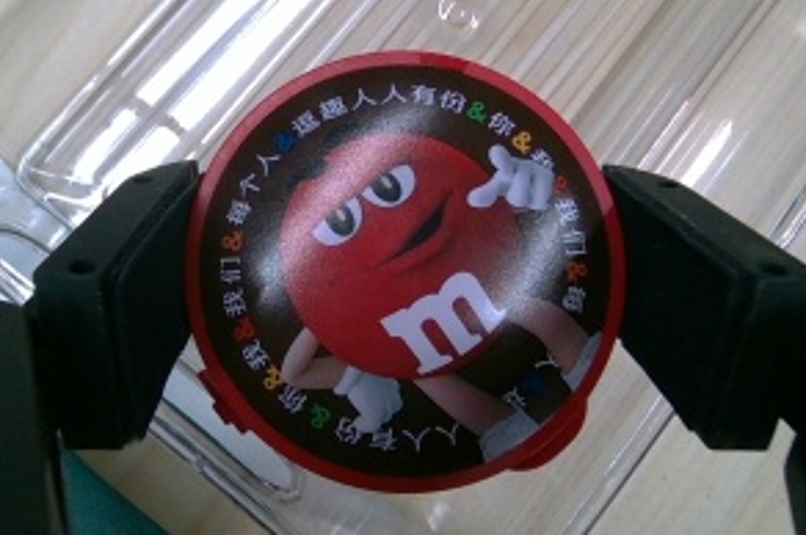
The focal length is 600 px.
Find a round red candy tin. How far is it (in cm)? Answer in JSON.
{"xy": [404, 244], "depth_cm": 7.3}
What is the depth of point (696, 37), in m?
0.19
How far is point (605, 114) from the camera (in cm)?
19.0
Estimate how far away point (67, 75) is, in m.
0.19
